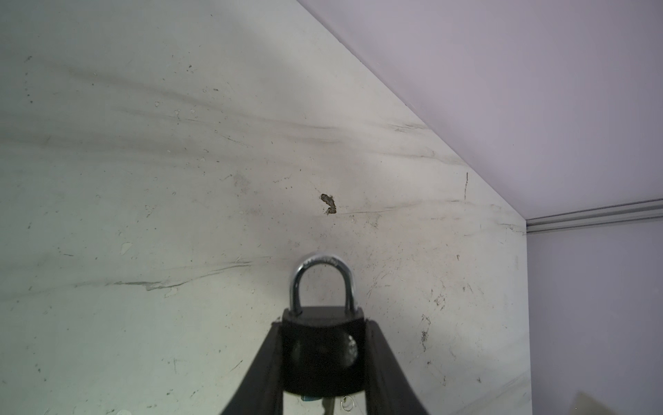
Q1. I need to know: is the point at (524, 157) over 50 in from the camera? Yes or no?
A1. No

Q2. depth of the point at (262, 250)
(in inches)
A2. 10.8 in

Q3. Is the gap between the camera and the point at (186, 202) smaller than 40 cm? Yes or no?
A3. Yes

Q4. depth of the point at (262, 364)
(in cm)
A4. 7.1 cm

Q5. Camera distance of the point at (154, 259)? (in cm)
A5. 22.3 cm

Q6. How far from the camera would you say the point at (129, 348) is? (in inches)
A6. 7.9 in

